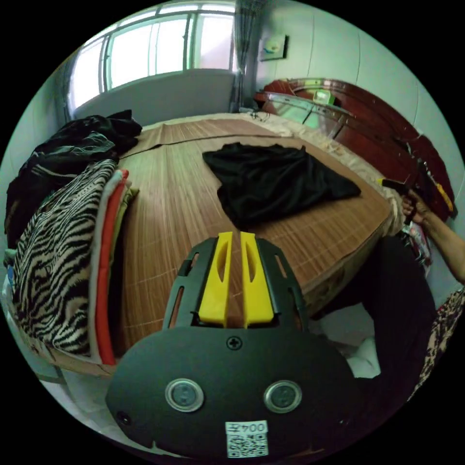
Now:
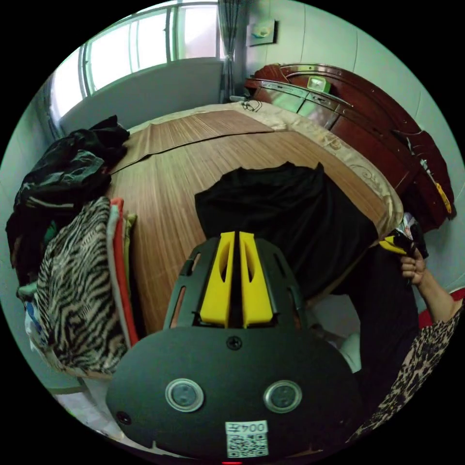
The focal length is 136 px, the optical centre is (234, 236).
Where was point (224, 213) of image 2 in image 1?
[233, 190]
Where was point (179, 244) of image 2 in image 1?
[180, 214]
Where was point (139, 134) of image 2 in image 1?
[151, 131]
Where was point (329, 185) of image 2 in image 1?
[336, 180]
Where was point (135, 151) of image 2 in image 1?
[146, 143]
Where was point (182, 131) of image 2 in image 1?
[193, 130]
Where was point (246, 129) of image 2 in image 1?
[254, 132]
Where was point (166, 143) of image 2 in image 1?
[177, 137]
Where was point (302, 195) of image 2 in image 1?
[310, 184]
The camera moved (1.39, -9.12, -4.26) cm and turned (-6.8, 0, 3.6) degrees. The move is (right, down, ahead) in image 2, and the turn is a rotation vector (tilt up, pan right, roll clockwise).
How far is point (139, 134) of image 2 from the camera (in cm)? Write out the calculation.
In image 1: (151, 131)
Lens distortion: too large to triangulate
Depth ≈ 69.9 cm
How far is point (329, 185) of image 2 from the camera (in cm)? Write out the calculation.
In image 1: (336, 180)
Lens distortion: too large to triangulate
Depth ≈ 42.3 cm
